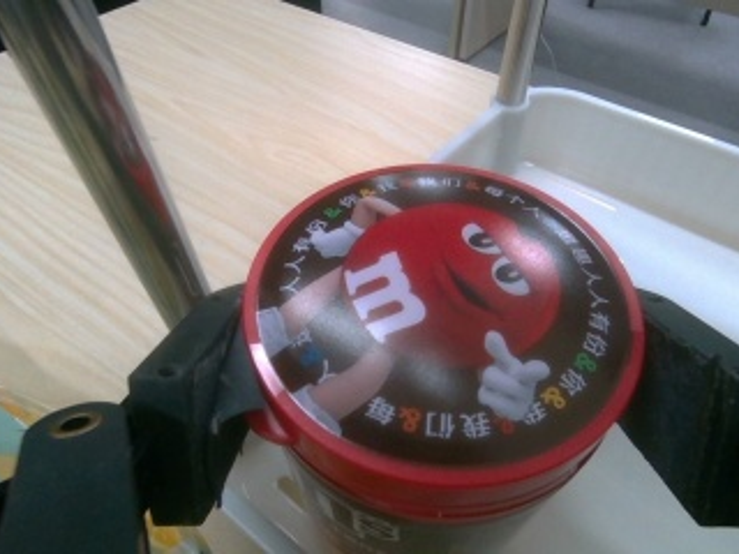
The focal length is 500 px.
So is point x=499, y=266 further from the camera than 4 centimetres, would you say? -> yes
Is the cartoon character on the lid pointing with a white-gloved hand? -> Yes, one of its white-gloved hands has a finger extended.
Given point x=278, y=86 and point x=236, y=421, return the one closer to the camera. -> point x=236, y=421
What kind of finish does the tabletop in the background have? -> Light wood grain
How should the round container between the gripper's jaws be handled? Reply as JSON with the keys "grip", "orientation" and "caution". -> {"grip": "hold it by opposite sides with even, moderate force", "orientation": "keep it upright with the lid on top", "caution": "avoid prying the lid open or squeezing hard enough to dent the sides"}
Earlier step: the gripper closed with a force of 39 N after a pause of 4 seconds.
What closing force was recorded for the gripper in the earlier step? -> 39 N
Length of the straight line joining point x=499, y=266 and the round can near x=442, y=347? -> approximately 1.9 centimetres
